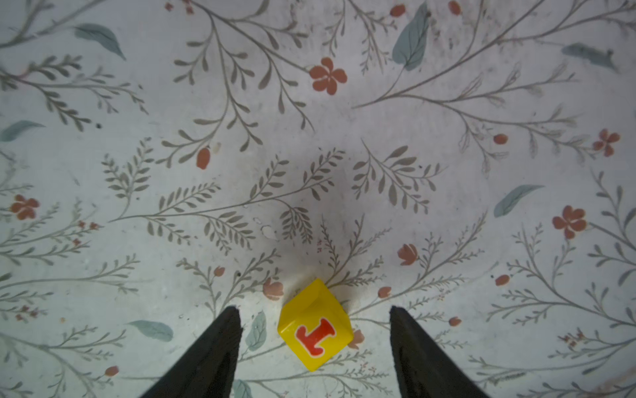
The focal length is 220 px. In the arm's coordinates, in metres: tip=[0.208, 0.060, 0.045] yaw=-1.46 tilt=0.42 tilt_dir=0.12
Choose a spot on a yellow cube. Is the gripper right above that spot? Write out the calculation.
Yellow cube: at (314, 324)
Where the gripper would land: (317, 297)
Gap right in the image ≈ 0.000 m
Gap up in the image ≈ -0.012 m
Image right, in the arm's axes = (cos(yaw), sin(yaw)) = (cos(-1.46), sin(-1.46)) = (0.111, -0.994)
Image up, in the arm's axes = (-sin(yaw), cos(yaw)) = (0.994, 0.111)
Move = gap right × image right + gap up × image up = 0.000 × (0.111, -0.994) + (-0.012) × (0.994, 0.111) = (-0.012, -0.001) m
Target = tip + move = (0.208, 0.060) + (-0.012, -0.001) = (0.196, 0.059) m
Length of the move = √((-0.012)² + (-0.001)²) = 0.012 m
Lined up (within 0.02 m)? 0.012 < 0.02, so yes
